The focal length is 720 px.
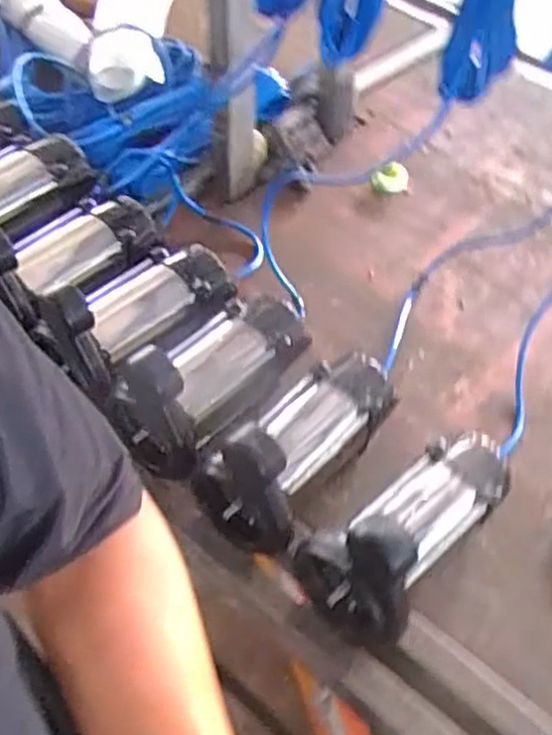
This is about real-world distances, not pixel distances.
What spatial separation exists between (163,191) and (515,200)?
1.695 feet

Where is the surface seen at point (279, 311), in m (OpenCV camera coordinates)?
(0.005, -0.060, 0.834)

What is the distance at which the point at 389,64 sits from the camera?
1.31 m

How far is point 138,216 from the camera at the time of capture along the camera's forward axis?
35.97 inches

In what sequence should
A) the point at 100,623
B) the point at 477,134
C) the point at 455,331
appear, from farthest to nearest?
the point at 477,134 > the point at 455,331 > the point at 100,623

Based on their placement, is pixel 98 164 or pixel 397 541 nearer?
pixel 397 541

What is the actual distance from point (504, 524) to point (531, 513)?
0.04m

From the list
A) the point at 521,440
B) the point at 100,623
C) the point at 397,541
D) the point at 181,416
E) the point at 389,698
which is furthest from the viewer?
the point at 521,440

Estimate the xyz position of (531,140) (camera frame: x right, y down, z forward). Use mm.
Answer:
(411, -356, 1203)

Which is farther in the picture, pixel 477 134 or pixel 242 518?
pixel 477 134

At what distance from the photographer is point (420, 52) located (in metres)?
1.31

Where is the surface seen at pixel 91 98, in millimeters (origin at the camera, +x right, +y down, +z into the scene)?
(-268, -386, 1120)

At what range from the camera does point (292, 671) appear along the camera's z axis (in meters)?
1.17

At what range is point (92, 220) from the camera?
0.92 metres

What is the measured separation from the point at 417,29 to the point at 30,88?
759 millimetres

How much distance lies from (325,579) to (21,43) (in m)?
0.96

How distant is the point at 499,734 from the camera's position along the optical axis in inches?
24.25

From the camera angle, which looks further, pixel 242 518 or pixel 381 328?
pixel 381 328

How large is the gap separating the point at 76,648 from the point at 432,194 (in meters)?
0.94

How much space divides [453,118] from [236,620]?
882mm

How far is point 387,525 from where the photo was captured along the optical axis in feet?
1.88

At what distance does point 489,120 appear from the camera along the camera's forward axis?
3.970ft

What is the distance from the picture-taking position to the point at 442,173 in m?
1.17
